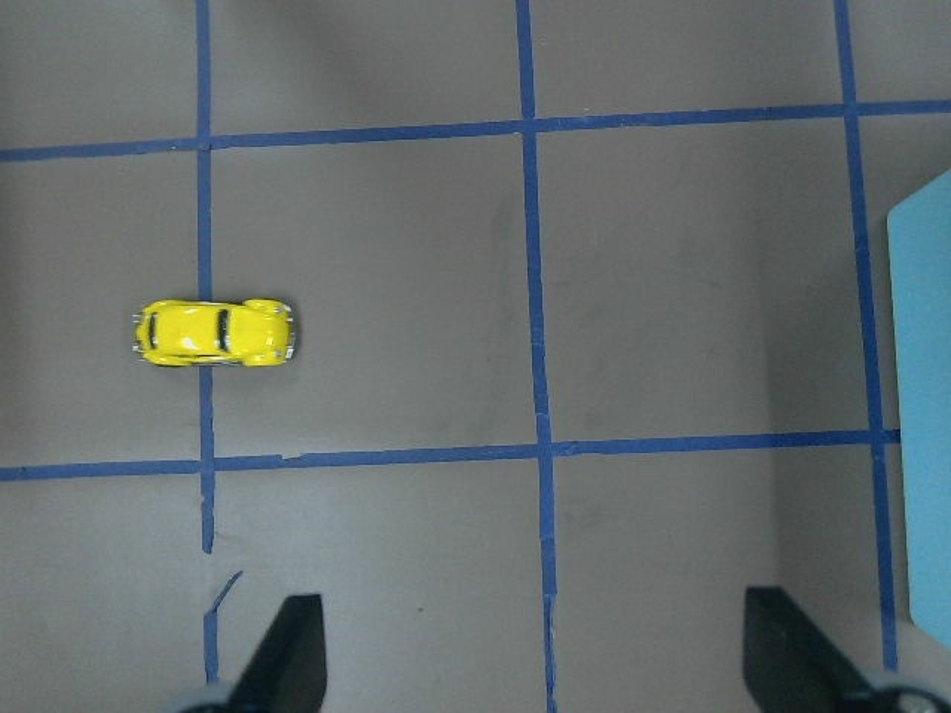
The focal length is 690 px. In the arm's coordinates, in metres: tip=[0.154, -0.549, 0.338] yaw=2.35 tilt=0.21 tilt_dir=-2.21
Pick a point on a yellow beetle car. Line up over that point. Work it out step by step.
Yellow beetle car: at (180, 333)
Going straight down, the gripper lands at: (513, 489)
Error right in the image ≈ -0.230 m
Error up in the image ≈ 0.113 m
Image right, in the arm's axes = (cos(yaw), sin(yaw)) = (cos(2.35), sin(2.35)) = (-0.703, 0.711)
Image up, in the arm's axes = (-sin(yaw), cos(yaw)) = (-0.711, -0.703)
Move = error right × image right + error up × image up = -0.230 × (-0.703, 0.711) + 0.113 × (-0.711, -0.703) = (0.081, -0.243) m
Target = tip + move = (0.154, -0.549) + (0.081, -0.243) = (0.235, -0.792) m
Distance to move = √(0.081² + (-0.243)²) = 0.256 m
Lined up to begin with (within 0.02 m)? 0.256 ≥ 0.02, so no
